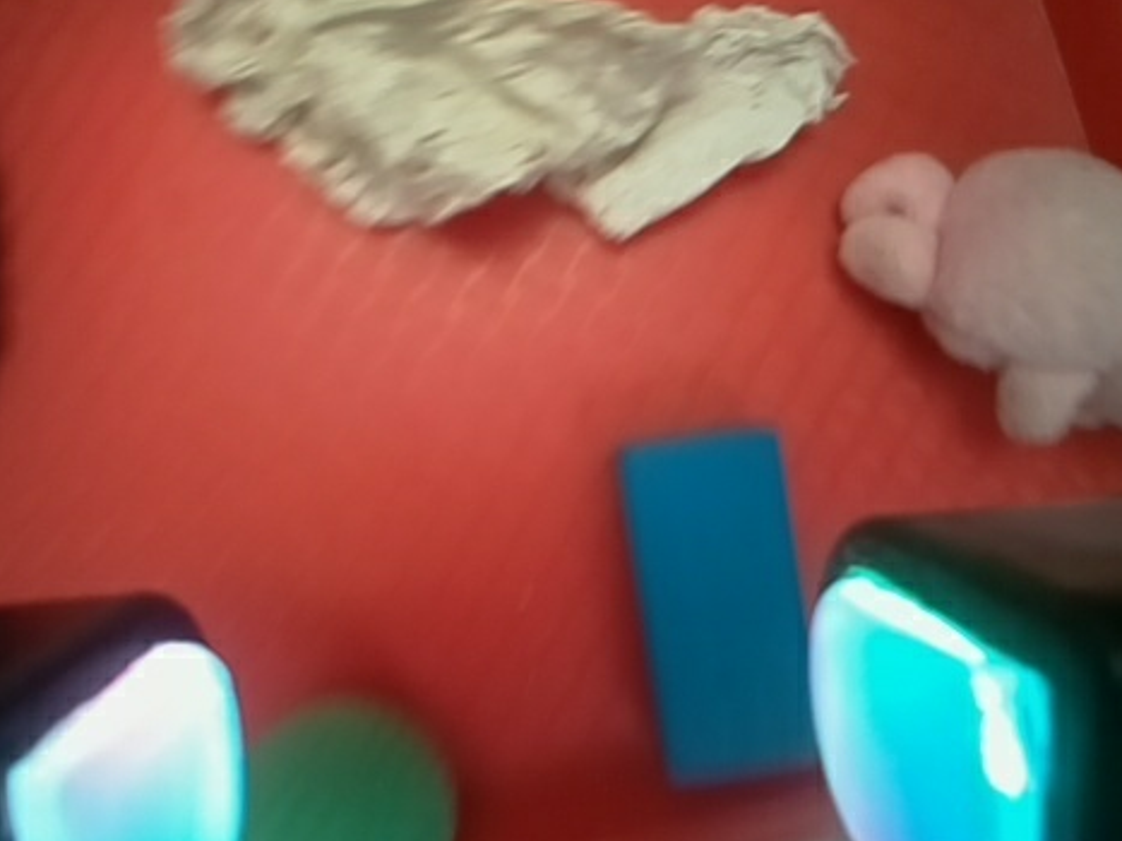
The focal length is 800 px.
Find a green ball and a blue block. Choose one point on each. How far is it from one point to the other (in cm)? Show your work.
Green ball: pixel (351, 796), depth ≈ 12.5 cm
Blue block: pixel (724, 609), depth ≈ 13.9 cm
Gap in the image plane ≈ 6.9 cm
Depth gap = 13.9 − 12.5 = 1.4 cm
Total distance = √(gap in the image plane² + depth gap²) = √(6.9² + 1.4²) = 7.0 cm
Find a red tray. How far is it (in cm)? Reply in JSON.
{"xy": [318, 428], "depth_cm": 15.5}
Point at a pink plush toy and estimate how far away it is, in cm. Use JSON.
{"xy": [1051, 272], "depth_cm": 12.1}
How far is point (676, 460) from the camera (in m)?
0.140
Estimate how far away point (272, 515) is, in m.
0.154
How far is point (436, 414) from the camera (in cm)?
15.5
